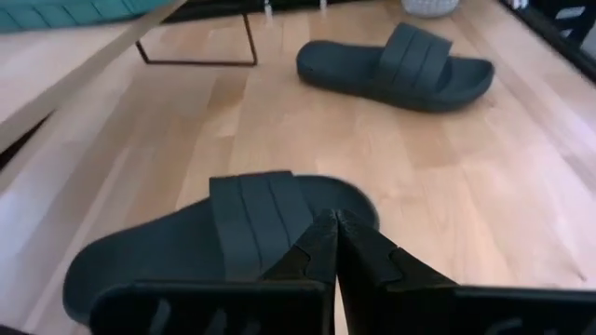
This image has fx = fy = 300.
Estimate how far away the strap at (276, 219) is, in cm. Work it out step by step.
Real span ~ 6.2 cm
Endpoints: (218, 231), (309, 213)
Span in pixels = sqrt((309 - 218)**2 + (231 - 213)**2) = 93 px
Depth = focal length * real span / span in pixels = 300 * 6.2 / 93 = 20.0 cm
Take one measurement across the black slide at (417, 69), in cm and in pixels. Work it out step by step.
Real span ~ 22.7 cm
Endpoints: (309, 42), (488, 87)
Span in pixels = sqrt((488 - 309)**2 + (87 - 42)**2) = 185 px
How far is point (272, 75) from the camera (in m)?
0.435
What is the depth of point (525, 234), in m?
0.237
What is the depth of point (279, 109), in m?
0.378
